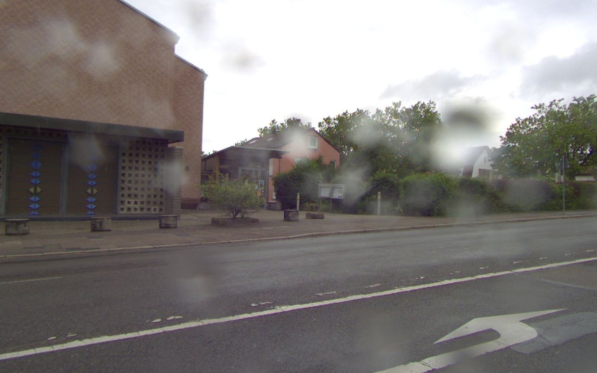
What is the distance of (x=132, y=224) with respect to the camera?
47.8 feet

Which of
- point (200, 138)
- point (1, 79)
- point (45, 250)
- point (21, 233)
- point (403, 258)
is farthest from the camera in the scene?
point (200, 138)

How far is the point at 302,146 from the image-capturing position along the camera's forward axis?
5318 cm

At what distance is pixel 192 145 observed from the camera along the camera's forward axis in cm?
2786

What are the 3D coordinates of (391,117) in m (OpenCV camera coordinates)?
(13.96, -10.14, 67.37)

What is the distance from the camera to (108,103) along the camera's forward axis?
73.0ft

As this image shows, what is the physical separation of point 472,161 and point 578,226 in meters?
59.3

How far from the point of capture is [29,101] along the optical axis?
20.1m

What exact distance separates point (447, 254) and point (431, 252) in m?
0.44

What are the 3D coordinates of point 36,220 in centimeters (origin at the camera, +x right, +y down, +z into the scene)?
(-955, 120, 1520)

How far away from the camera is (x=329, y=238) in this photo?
1224cm

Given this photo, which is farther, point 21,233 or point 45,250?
point 21,233

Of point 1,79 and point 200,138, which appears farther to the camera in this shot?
point 200,138

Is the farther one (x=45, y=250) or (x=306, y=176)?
(x=306, y=176)

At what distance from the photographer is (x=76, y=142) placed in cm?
1825

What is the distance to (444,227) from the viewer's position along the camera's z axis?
15.4 metres

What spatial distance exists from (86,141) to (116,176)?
1.96m

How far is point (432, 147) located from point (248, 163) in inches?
960

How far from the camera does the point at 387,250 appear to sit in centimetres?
966

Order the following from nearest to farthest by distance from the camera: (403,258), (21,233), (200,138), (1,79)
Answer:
(403,258), (21,233), (1,79), (200,138)

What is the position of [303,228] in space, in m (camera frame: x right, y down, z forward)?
(0.13, 1.33, 14.34)

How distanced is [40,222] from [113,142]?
5478 mm

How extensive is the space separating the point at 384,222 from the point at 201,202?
52.5 feet
